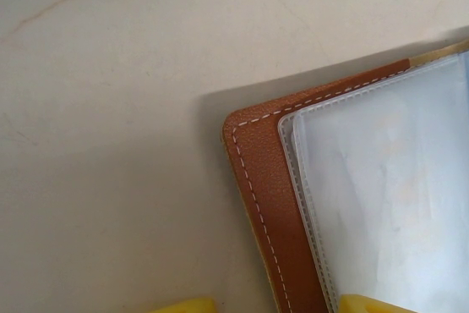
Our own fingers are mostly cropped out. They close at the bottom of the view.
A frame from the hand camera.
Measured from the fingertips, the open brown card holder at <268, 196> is 33 mm away.
